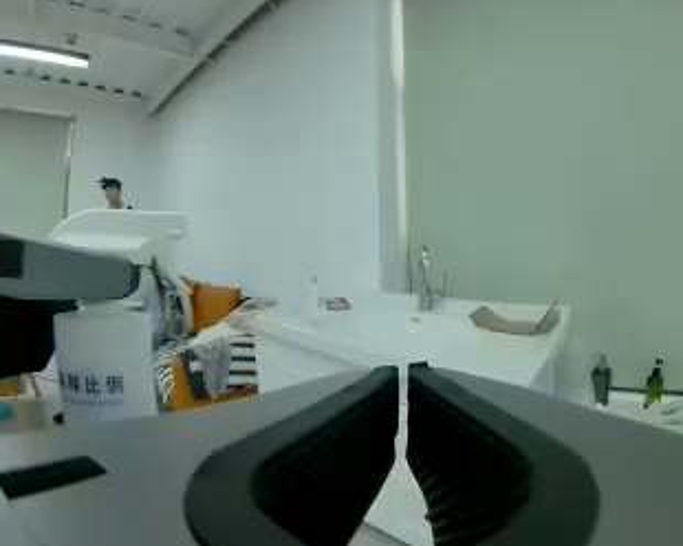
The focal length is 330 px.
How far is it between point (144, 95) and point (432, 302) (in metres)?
4.421

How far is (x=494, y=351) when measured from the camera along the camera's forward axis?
83.5cm

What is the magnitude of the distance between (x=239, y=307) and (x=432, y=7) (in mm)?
2071

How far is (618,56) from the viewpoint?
76.6cm

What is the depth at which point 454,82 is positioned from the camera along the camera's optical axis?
125.3 cm

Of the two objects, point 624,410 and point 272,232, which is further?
point 272,232

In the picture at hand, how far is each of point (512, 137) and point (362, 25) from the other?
94.9 centimetres

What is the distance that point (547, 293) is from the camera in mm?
1144

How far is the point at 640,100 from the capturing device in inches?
29.87

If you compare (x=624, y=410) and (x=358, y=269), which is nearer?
(x=624, y=410)

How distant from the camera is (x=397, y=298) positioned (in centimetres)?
136.9

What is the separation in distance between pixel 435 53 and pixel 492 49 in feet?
0.968

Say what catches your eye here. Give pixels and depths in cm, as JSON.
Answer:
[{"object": "vanity", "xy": [408, 335], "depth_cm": 107.0}]

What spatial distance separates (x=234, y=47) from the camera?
2.284 metres

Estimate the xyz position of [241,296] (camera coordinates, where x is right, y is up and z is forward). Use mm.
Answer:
(-657, -161, 2247)

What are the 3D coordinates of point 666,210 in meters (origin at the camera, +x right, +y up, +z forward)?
(1.080, 0.151, 0.787)

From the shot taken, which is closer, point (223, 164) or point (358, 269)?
point (358, 269)

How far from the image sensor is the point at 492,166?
47.58 inches
